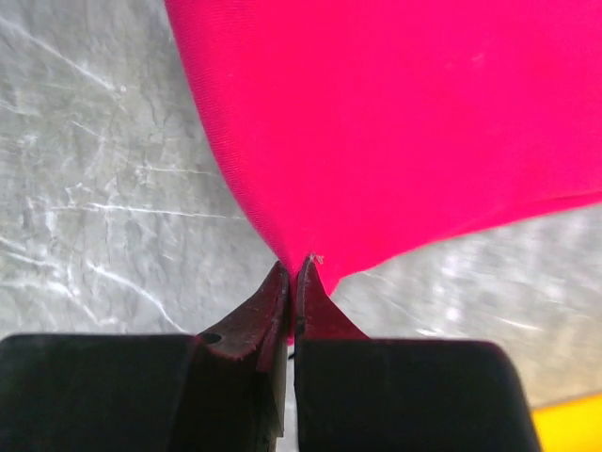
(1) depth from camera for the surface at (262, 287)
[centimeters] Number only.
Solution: 11.3
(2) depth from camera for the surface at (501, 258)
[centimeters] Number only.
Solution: 22.0
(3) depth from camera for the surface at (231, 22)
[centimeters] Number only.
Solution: 16.5
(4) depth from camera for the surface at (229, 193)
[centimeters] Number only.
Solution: 19.6
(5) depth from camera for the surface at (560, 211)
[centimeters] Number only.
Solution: 21.3
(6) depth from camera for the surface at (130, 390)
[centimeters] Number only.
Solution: 3.1
